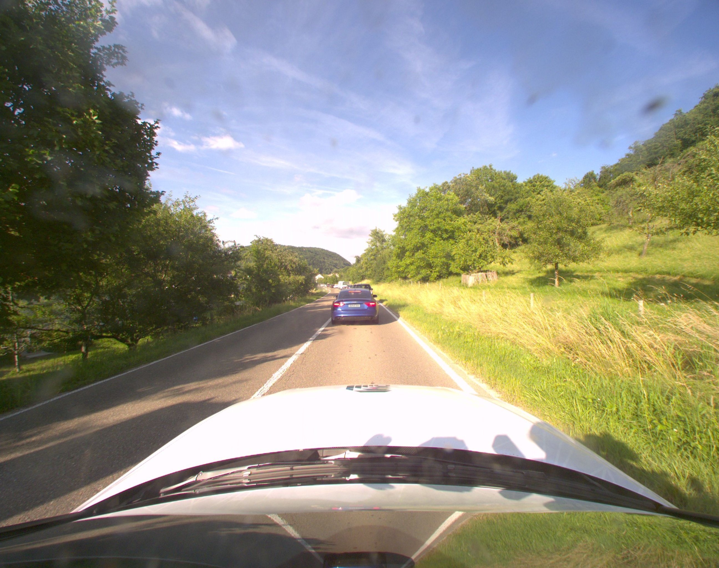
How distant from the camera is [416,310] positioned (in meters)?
13.1

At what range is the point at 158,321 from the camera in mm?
10544

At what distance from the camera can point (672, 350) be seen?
3.78 m

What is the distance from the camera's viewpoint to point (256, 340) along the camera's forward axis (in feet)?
24.2

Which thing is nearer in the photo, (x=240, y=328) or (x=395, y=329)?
(x=395, y=329)

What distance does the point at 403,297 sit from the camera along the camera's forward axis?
22.5 meters

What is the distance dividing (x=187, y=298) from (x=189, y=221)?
3.45 meters

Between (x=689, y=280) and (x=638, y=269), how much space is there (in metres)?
3.40

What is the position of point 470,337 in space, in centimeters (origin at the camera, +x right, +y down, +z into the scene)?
(260, 134, 664)

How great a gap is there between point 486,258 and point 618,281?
9.66 meters

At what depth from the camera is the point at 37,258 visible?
5.26 meters

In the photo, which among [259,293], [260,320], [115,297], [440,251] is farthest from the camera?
[440,251]

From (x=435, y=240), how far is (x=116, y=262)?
28720 millimetres

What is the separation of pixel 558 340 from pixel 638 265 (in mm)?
14818

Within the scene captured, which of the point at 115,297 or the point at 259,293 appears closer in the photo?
the point at 115,297

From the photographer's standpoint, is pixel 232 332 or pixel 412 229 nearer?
pixel 232 332

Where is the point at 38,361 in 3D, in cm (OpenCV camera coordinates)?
(-1442, 343, 1189)

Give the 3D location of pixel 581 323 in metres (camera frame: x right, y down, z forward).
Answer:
(4.02, 0.75, 4.97)

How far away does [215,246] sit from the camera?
12920 mm

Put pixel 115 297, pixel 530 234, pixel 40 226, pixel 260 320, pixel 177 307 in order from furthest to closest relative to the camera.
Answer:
pixel 530 234 → pixel 260 320 → pixel 177 307 → pixel 115 297 → pixel 40 226

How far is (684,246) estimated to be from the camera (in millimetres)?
16817

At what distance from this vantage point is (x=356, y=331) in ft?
28.8

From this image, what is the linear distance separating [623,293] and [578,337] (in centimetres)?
955
